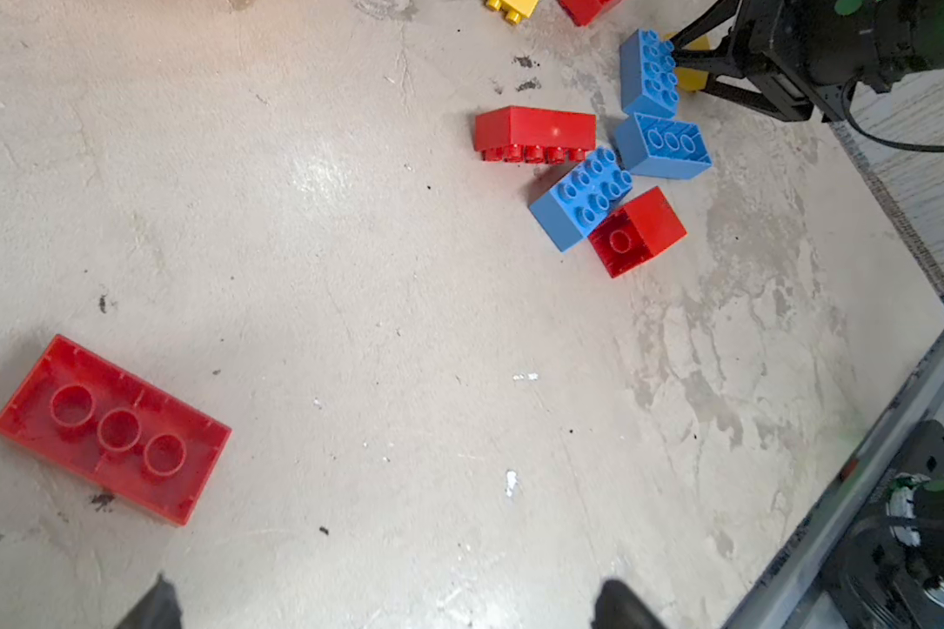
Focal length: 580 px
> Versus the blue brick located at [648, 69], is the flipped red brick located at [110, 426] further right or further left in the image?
Left.
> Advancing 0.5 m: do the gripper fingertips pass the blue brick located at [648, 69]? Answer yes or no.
Yes.
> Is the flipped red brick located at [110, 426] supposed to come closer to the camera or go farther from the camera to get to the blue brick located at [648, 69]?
Farther.
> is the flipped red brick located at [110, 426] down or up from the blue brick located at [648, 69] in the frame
Down.
